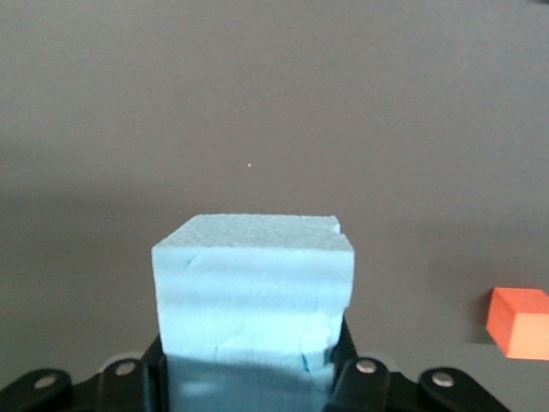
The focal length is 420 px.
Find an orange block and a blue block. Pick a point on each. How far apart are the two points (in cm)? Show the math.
Orange block: at (525, 323), depth ~ 47.6 cm
Blue block: at (252, 307), depth ~ 11.4 cm
Gap across the image ~ 31.7 cm
Depth gap = 47.6 - 11.4 = 36.2 cm
Total distance = sqrt(gap across the image**2 + depth gap**2) = sqrt(31.7**2 + 36.2**2) = 48.1 cm
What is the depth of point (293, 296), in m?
0.114
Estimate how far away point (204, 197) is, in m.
0.516
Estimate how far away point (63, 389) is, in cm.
10.9
